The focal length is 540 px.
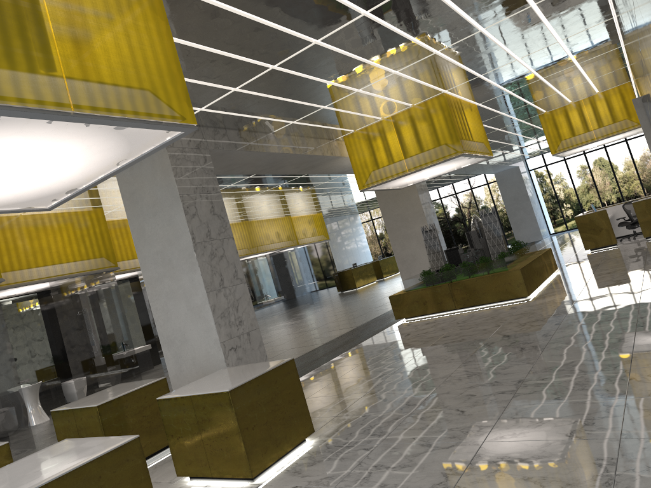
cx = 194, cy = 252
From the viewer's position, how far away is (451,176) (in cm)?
3793

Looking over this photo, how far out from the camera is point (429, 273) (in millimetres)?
16427

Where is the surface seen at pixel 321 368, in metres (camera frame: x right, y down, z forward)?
(2.95, 2.69, 12.56)

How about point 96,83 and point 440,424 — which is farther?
point 440,424

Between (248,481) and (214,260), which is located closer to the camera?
(248,481)

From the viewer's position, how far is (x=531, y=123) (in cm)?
2408

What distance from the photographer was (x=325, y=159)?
16514 millimetres

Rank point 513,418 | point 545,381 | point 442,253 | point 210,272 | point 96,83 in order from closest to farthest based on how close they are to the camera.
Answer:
point 96,83 → point 513,418 → point 545,381 → point 210,272 → point 442,253

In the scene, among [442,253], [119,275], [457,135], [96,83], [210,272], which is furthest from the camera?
[119,275]

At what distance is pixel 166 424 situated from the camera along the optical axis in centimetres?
721

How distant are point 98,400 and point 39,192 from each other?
3.54 meters

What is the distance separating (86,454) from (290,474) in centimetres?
262

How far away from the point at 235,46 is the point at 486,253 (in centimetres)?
1360

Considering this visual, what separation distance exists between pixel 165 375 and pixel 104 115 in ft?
49.2

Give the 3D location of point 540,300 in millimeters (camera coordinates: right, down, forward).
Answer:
(8737, 1209, 13667)

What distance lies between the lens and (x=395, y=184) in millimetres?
17318

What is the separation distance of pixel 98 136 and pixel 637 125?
2341 cm

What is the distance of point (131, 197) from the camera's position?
38.0 feet

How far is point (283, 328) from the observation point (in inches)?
960

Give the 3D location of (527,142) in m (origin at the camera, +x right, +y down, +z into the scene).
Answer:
(18.69, -6.16, 30.29)

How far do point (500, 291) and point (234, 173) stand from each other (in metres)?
7.83

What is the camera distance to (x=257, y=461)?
6.49 m

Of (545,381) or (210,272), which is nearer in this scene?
(545,381)
